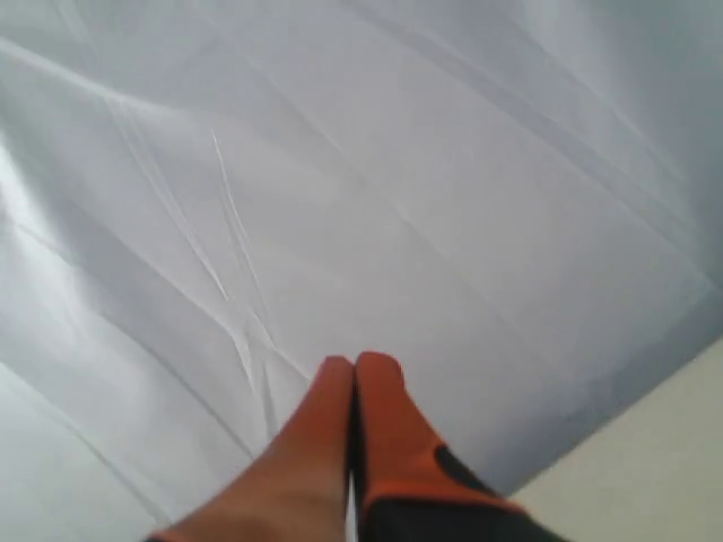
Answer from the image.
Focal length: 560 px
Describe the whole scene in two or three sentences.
A large, pale grey-white sheet with creases and folds fills most of the view. Two orange gripper fingers with some black parts reach up from the bottom edge, close together. A plain cream-coloured surface shows in the lower right corner.
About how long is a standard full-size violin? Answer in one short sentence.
A full-size violin is about 60 centimetres long.
Can you tell me whether point (x=50, y=465) or the spot at (x=656, y=463) is closer to the camera?
The spot at (x=656, y=463).
Work out how far point (x=433, y=359) is from the camera's viewpoint. [cm]
74.0 cm.
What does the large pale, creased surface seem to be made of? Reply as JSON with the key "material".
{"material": "fabric"}
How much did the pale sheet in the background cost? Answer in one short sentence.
I can't tell what it cost from the photo.
